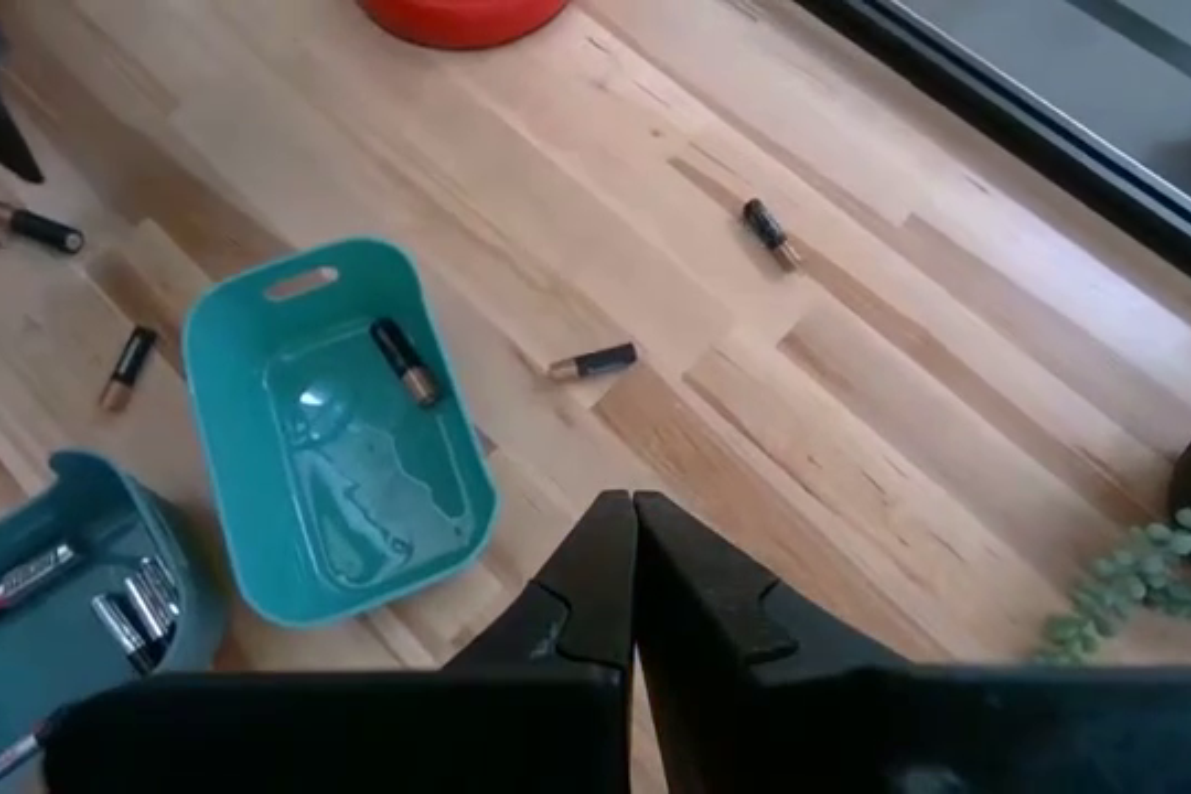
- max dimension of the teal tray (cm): 15.9
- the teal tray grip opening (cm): 11.1
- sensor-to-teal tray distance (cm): 35.0
